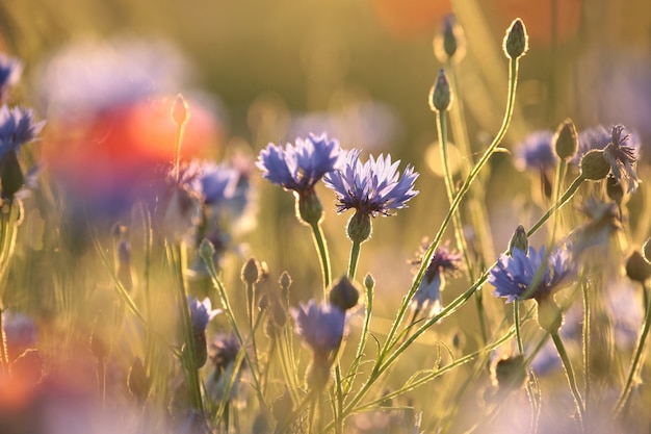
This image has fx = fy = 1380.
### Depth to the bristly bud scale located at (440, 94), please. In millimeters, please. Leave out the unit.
562

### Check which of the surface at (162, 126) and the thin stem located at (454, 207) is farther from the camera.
surface at (162, 126)

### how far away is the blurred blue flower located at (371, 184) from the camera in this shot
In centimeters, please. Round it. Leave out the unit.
53

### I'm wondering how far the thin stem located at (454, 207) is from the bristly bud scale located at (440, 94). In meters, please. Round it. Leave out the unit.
0.07

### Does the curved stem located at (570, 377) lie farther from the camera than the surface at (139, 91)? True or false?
false

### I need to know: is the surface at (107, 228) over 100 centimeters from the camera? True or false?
false

